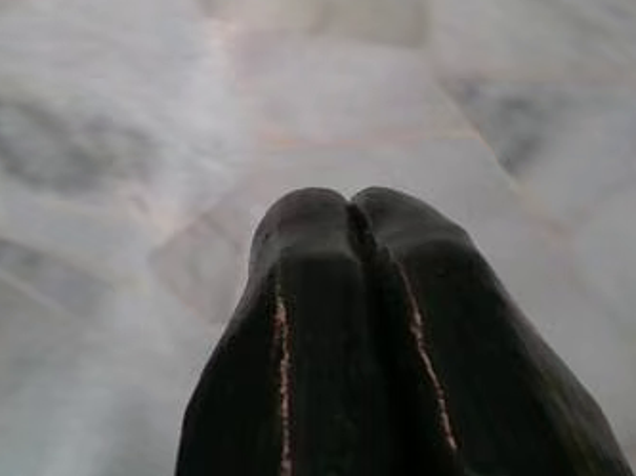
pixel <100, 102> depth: 78.9 centimeters.
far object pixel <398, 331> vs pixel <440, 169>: Pixel <440, 169>.
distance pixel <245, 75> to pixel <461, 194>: 25.1 centimeters.
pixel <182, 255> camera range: 74.6 centimeters.
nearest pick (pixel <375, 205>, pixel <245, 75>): Pixel <375, 205>.
